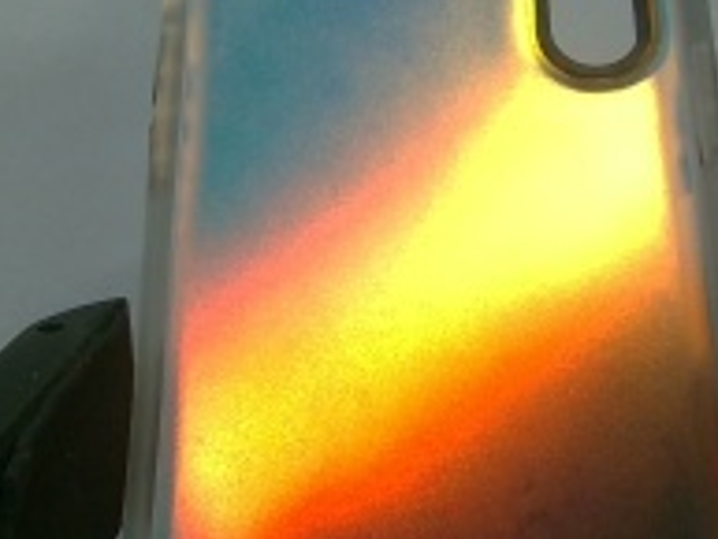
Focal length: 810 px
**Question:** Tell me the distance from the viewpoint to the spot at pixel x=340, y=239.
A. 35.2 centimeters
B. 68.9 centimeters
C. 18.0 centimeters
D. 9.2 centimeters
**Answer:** D

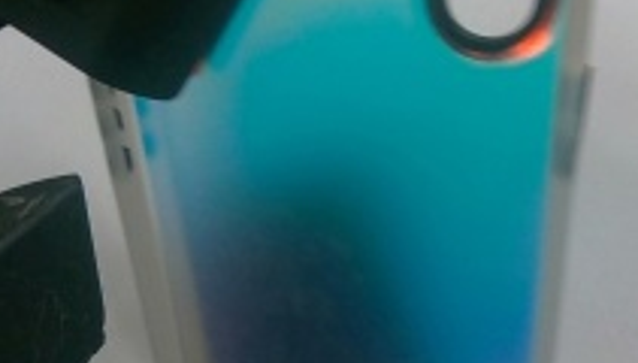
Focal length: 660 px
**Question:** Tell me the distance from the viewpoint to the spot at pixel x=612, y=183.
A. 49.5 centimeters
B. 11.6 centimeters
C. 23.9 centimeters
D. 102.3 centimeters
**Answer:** C

